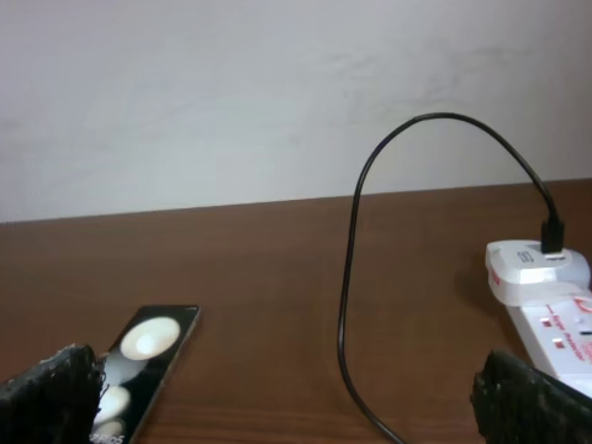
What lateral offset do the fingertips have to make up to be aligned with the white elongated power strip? 207 mm to the right
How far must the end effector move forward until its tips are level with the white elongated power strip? approx. 150 mm
